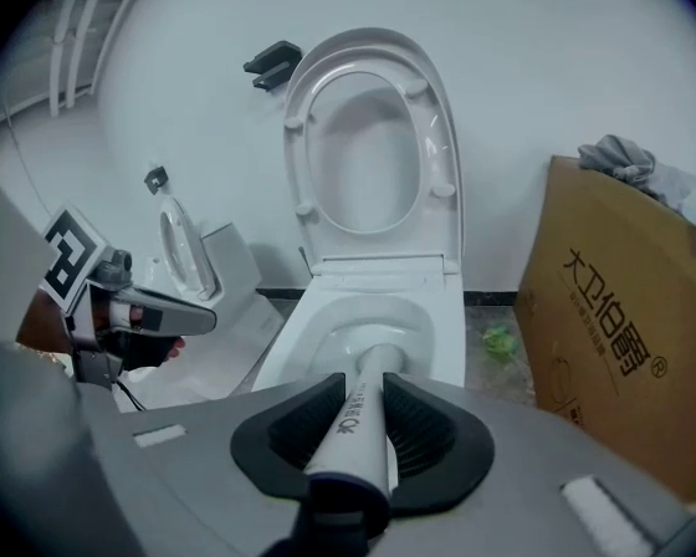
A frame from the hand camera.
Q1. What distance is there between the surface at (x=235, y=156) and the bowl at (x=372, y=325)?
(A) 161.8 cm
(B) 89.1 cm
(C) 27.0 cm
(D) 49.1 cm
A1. (B)

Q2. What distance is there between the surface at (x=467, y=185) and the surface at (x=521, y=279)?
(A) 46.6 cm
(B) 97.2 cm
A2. (A)

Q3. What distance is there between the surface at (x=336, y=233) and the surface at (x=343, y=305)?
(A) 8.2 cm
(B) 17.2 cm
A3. (B)

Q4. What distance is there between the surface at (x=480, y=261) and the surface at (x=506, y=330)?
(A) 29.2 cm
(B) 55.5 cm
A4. (A)

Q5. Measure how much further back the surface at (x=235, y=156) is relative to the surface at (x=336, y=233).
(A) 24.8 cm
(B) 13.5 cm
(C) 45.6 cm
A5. (A)

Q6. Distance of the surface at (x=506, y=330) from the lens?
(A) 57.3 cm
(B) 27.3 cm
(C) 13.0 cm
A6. (A)

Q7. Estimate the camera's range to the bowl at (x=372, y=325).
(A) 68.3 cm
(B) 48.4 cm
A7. (B)

